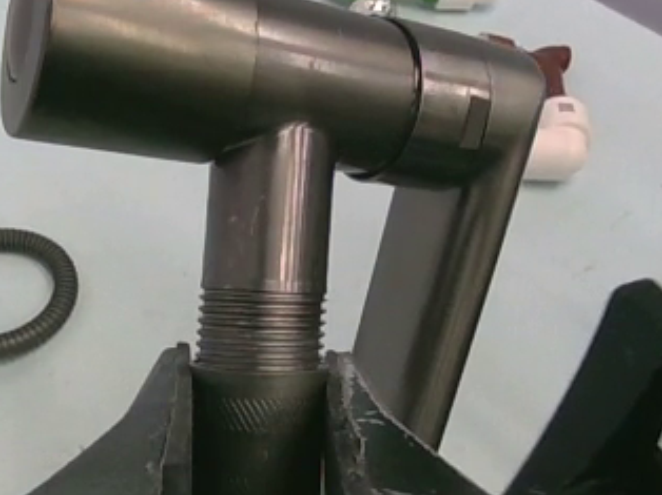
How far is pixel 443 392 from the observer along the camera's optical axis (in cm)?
16.4

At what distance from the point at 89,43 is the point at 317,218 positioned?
42mm

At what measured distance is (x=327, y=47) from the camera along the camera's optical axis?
126 mm

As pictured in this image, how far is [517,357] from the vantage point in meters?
0.462

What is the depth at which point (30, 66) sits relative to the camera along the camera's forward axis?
0.110 m

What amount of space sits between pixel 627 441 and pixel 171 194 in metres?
0.371

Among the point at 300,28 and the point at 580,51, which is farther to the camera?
the point at 580,51

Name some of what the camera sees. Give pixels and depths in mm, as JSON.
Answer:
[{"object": "knurled collar", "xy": [260, 462], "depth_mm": 120}]

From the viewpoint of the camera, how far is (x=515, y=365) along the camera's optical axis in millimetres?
458

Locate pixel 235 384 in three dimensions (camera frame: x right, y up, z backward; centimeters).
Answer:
(-1.4, -2.0, -12.1)

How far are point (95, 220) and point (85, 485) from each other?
1.408 feet

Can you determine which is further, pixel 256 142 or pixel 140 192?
pixel 140 192

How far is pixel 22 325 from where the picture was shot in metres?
0.434

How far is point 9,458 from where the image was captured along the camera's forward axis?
0.381 meters

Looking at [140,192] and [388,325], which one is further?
[140,192]

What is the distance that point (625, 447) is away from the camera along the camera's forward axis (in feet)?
0.658

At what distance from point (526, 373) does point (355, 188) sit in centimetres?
16.5

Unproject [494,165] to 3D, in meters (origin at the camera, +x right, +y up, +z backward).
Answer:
(0.027, 0.014, -0.143)
